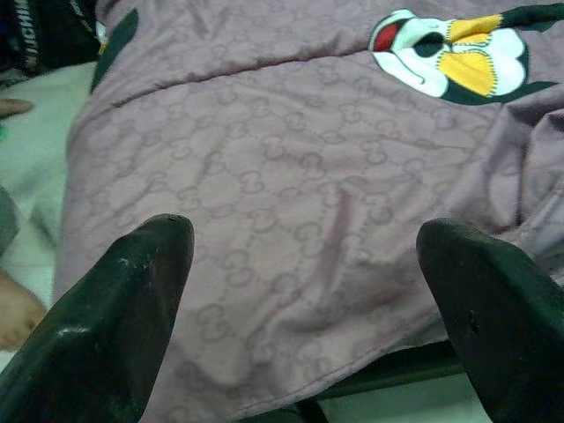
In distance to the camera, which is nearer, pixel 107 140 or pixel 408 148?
pixel 408 148

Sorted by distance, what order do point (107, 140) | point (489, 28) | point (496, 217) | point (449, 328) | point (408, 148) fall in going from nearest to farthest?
1. point (449, 328)
2. point (496, 217)
3. point (408, 148)
4. point (107, 140)
5. point (489, 28)

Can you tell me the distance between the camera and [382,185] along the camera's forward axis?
16.6cm

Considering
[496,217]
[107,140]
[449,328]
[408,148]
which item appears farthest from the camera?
[107,140]

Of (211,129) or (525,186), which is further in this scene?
(211,129)

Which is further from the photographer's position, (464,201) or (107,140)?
(107,140)

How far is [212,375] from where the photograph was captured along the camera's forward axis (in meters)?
0.14

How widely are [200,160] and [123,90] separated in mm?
92

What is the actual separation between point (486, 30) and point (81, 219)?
277mm

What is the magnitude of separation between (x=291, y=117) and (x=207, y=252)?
89 millimetres

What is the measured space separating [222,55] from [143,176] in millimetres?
101

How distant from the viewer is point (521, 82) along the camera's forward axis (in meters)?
0.21

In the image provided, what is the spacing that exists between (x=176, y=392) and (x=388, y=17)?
24.9 centimetres

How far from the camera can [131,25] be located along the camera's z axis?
282 mm

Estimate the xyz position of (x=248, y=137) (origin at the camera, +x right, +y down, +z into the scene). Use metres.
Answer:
(-0.019, -0.039, 0.191)

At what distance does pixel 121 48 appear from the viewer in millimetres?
273

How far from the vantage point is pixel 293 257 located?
0.15 meters

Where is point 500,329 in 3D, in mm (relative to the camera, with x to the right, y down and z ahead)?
(40, 22, 66)

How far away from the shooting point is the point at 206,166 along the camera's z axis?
18.3cm

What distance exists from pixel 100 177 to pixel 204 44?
11.6 centimetres

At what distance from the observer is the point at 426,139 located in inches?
7.25

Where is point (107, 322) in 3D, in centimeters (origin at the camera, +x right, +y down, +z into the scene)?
(-2.8, 1.8, 5.7)

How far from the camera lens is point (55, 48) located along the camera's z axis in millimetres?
940
